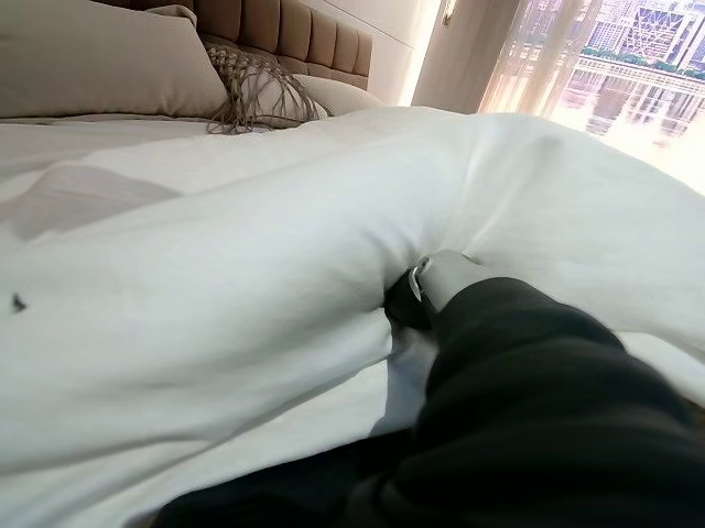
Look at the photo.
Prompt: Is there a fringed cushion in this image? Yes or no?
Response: Yes.

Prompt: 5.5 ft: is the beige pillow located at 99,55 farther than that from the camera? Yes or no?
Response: No.

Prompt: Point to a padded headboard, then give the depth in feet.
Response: 297,28, 5 ft

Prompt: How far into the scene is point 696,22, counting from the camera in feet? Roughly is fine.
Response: 5

